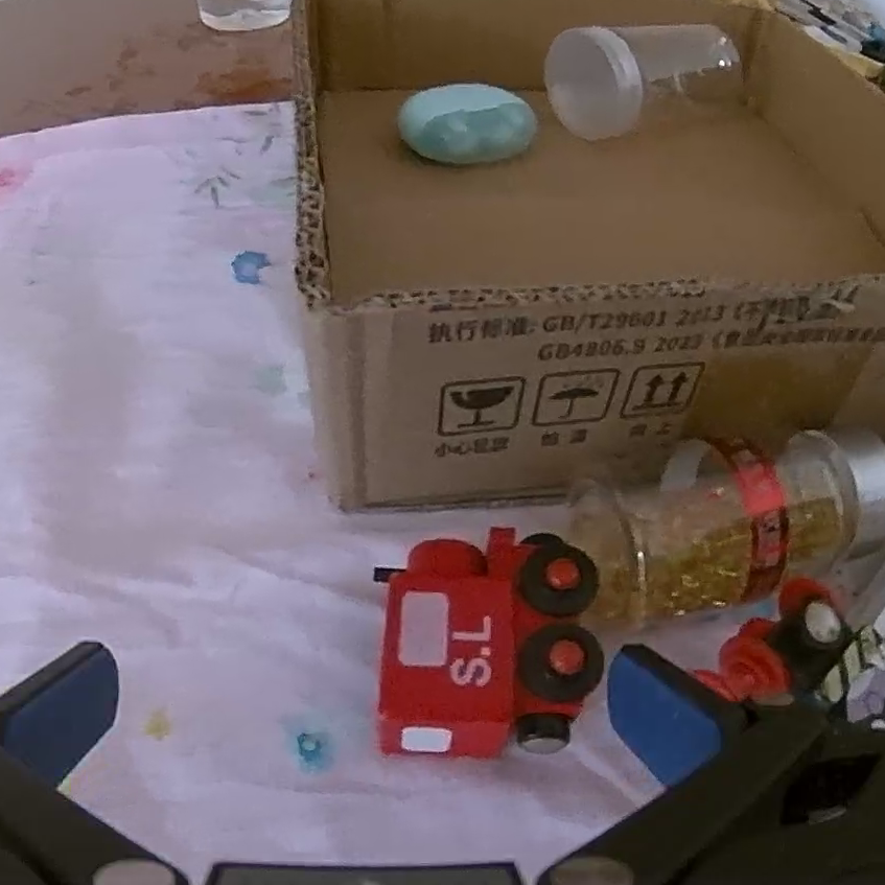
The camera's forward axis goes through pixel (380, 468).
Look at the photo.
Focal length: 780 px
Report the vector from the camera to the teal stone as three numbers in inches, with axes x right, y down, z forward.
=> (1.4, -5.4, 11.4)
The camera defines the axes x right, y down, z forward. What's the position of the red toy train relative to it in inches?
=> (1.1, 1.6, 6.4)
